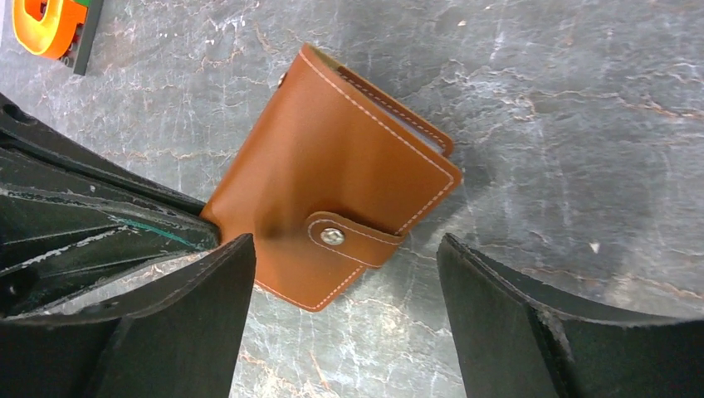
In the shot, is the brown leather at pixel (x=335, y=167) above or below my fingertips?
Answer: Above
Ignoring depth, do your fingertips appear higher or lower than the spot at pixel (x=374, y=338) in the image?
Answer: Higher
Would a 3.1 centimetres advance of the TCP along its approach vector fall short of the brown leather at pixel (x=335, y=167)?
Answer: No
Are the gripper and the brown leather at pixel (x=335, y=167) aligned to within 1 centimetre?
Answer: No
